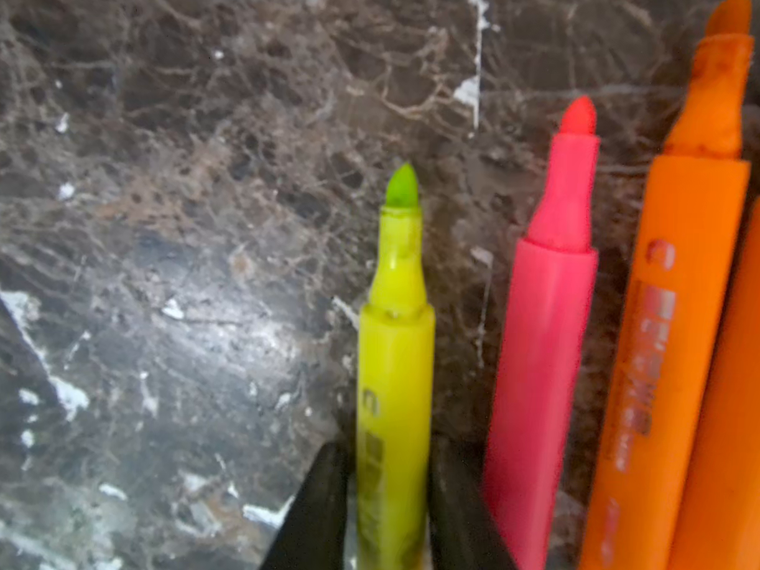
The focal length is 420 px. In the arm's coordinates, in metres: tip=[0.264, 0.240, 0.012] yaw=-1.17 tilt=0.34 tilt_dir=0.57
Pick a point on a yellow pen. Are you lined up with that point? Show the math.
Yellow pen: pixel (398, 312)
Going straight down, the gripper lands at: (388, 465)
Error right in the picture: about 0.002 m
Error up in the picture: about 0.037 m
Picture right, in the arm's axes = (cos(yaw), sin(yaw)) = (cos(-1.17), sin(-1.17)) = (0.390, -0.921)
Picture up, in the arm's axes = (-sin(yaw), cos(yaw)) = (0.921, 0.390)
Move = error right * picture right + error up * picture up = 0.002 * (0.390, -0.921) + 0.037 * (0.921, 0.390) = (0.035, 0.013) m
Goal = tip + move = (0.264, 0.240) + (0.035, 0.013) = (0.299, 0.253) m
Length of the move = sqrt(0.035^2 + 0.013^2) = 0.037 m
Lined up (within 0.02 m)? 0.037 >= 0.02, so no
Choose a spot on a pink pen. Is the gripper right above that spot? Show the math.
Pink pen: pixel (556, 261)
Going straight down, the gripper lands at: (388, 465)
Error right in the picture: about 0.031 m
Error up in the picture: about 0.047 m
Picture right, in the arm's axes = (cos(yaw), sin(yaw)) = (cos(-1.17), sin(-1.17)) = (0.390, -0.921)
Picture up, in the arm's axes = (-sin(yaw), cos(yaw)) = (0.921, 0.390)
Move = error right * picture right + error up * picture up = 0.031 * (0.390, -0.921) + 0.047 * (0.921, 0.390) = (0.055, -0.010) m
Goal = tip + move = (0.264, 0.240) + (0.055, -0.010) = (0.319, 0.230) m
Length of the move = sqrt(0.055^2 + (-0.010)^2) = 0.056 m
Lined up (within 0.02 m)? 0.056 >= 0.02, so no
